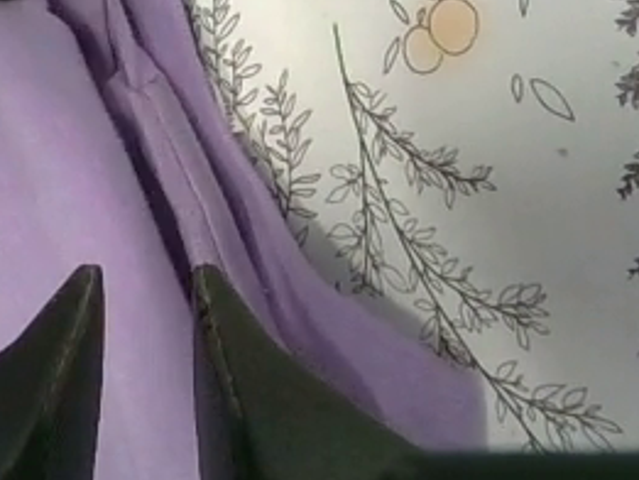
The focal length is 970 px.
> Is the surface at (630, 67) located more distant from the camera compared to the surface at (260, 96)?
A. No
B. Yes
A
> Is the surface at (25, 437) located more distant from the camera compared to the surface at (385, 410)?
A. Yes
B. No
B
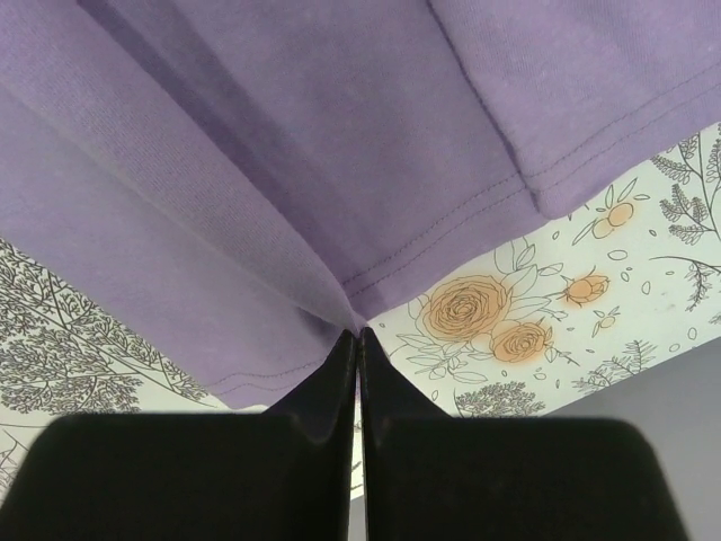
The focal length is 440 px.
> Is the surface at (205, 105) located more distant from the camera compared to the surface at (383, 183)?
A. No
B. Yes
A
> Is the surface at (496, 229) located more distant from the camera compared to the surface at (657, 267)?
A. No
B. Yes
A
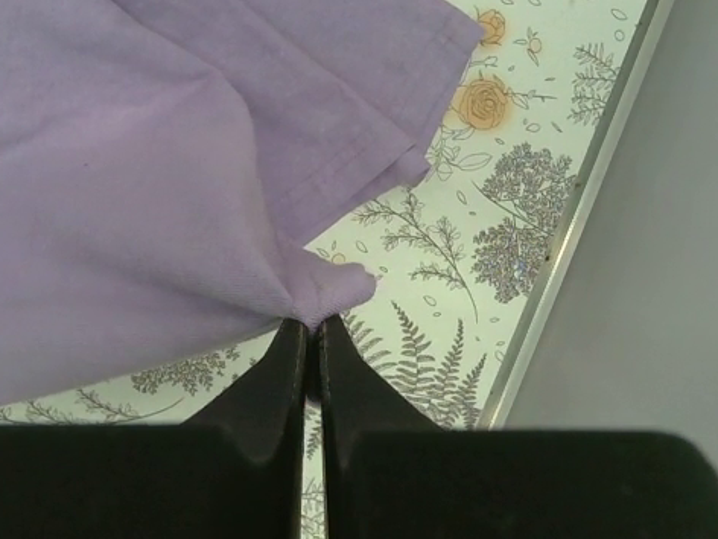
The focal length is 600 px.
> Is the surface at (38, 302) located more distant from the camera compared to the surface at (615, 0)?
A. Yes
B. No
B
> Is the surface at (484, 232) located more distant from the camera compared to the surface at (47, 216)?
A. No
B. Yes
B
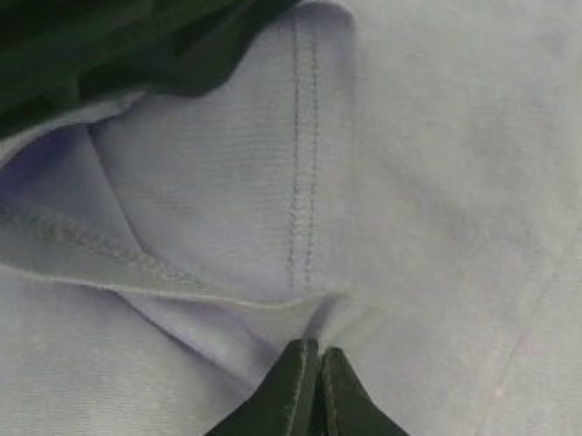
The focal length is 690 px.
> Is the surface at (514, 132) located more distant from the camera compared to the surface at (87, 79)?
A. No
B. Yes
B
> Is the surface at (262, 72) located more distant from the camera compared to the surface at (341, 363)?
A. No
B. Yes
B
